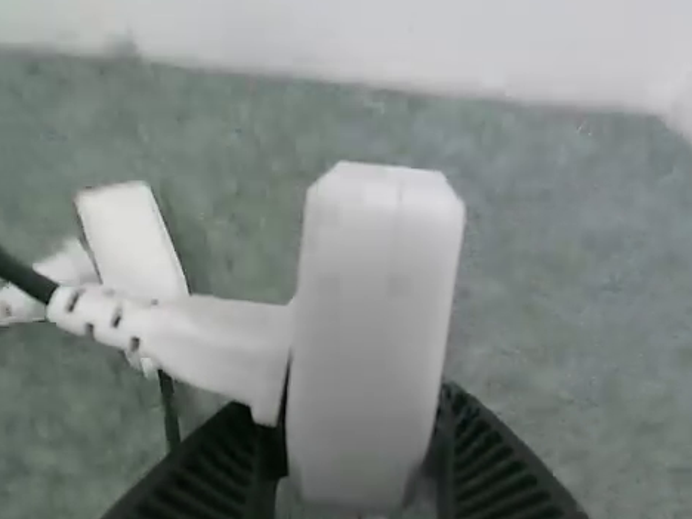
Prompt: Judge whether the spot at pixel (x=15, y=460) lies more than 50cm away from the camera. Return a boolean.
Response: False

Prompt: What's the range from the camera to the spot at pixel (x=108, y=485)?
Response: 19.8cm

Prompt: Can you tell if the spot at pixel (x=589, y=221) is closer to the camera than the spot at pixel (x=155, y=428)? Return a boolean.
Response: False

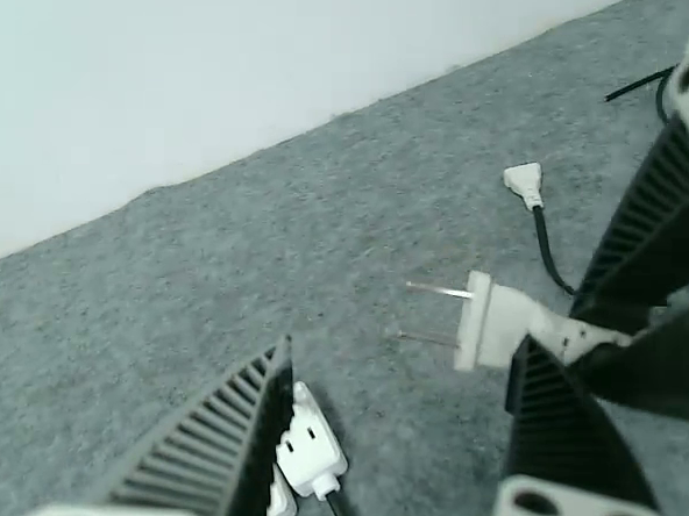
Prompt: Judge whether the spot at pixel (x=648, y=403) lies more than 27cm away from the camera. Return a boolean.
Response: False

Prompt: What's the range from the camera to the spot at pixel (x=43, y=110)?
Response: 40.5cm

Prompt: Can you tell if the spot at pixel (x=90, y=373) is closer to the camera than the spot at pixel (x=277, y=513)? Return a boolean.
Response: False

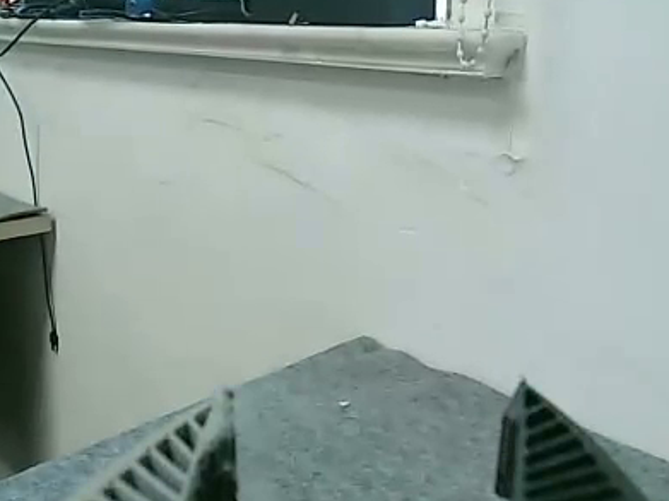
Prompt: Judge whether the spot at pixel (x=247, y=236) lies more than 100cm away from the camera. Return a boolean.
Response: False

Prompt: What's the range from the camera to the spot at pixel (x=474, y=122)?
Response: 54.5cm

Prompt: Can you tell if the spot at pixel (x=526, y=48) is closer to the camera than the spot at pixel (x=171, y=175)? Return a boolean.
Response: True

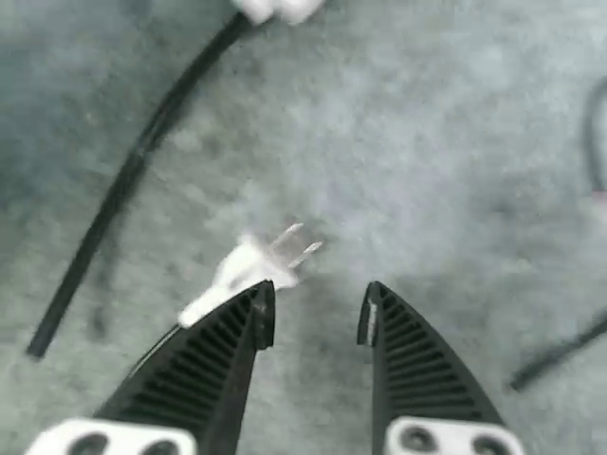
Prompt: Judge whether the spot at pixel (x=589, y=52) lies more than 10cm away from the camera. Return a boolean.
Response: True

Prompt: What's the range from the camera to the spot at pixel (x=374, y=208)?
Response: 17.6cm

